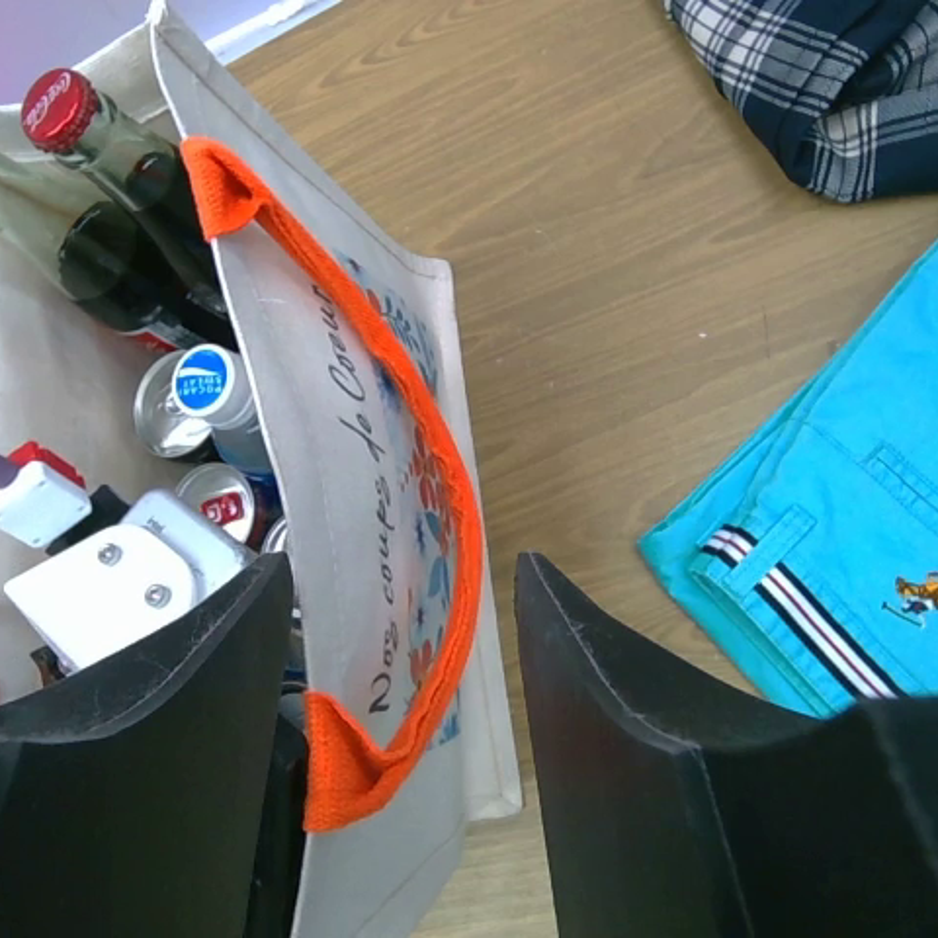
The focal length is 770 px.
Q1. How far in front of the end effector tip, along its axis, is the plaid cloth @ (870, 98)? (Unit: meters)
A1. ~0.325 m

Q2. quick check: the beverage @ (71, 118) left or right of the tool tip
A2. left

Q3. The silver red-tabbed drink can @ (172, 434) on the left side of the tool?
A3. yes

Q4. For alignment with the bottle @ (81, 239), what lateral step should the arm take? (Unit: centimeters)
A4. left by 14.9 cm

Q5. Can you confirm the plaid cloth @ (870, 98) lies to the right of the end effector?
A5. yes

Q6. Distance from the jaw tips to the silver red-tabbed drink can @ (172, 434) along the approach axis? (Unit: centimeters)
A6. ~17.9 cm

